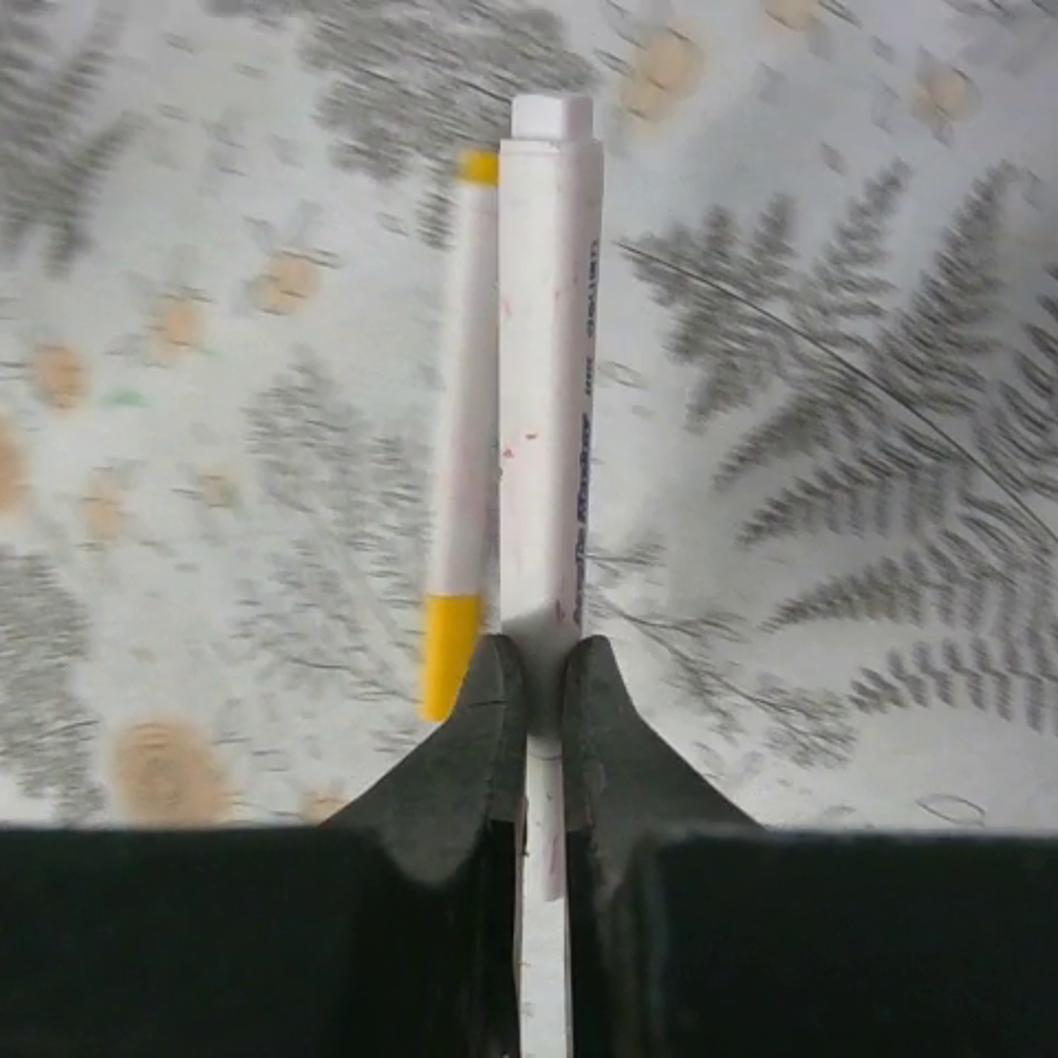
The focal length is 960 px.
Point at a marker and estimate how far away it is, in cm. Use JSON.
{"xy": [554, 153], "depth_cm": 11.3}
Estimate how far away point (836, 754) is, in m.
0.195
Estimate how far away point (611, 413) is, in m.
0.200
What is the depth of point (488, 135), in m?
0.199
